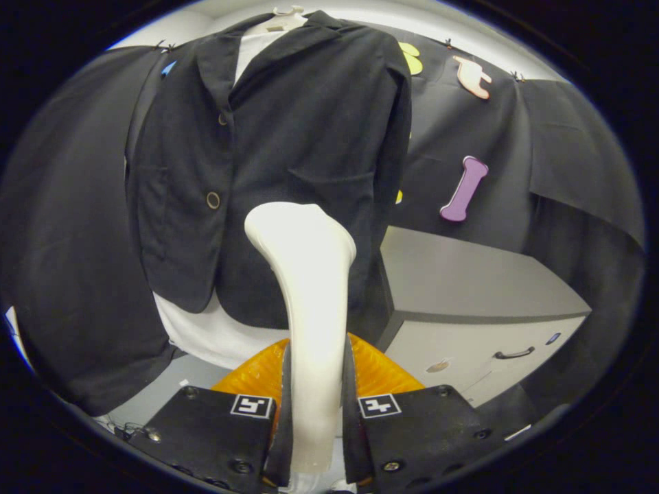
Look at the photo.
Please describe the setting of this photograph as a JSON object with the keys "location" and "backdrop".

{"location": "indoors", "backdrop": "dark fabric curtains"}

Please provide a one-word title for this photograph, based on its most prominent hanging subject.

Blazer

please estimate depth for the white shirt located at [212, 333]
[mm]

Close to 316 mm.

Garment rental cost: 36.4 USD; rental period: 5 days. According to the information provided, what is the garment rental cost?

36.4 USD

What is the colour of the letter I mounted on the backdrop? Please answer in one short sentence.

The letter I is purple.

